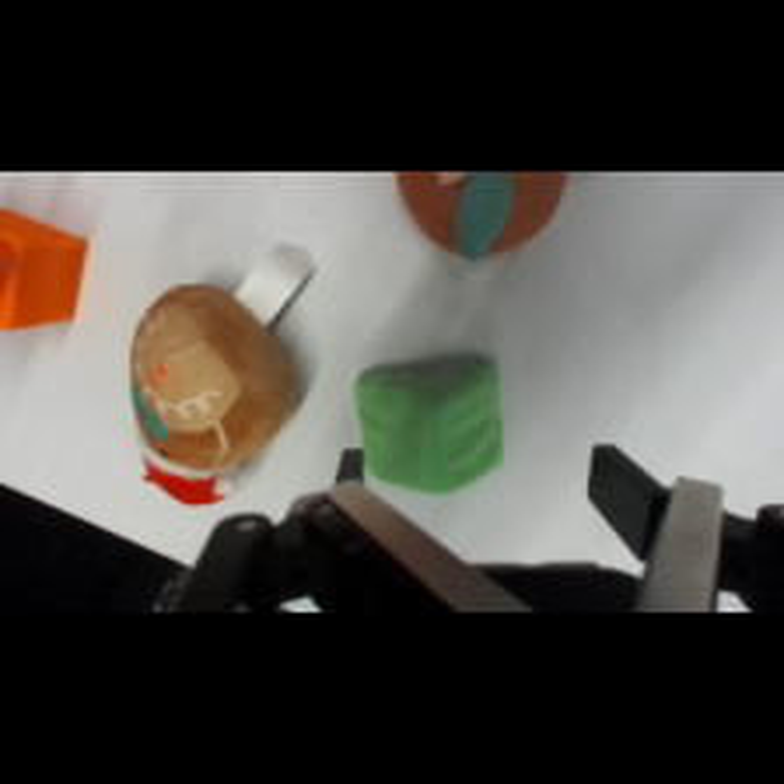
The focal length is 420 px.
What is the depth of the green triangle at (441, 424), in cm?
27.8
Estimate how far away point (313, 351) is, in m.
0.289
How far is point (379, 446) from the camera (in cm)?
27.3
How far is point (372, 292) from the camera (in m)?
0.278
